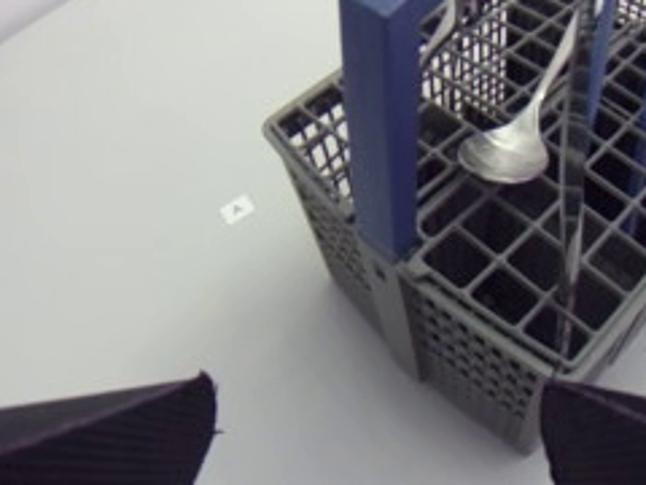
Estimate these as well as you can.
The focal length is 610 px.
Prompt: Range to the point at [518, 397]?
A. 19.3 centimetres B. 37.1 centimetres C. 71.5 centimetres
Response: A

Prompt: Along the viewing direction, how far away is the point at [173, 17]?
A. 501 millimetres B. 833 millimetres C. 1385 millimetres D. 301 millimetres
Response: A

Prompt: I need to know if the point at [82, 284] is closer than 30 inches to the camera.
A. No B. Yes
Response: B

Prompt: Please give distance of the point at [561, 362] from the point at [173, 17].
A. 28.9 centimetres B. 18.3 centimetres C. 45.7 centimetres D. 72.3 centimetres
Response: C

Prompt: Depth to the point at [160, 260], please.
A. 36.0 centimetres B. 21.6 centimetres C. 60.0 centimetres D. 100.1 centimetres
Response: A

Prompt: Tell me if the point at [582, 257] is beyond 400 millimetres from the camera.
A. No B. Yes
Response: A

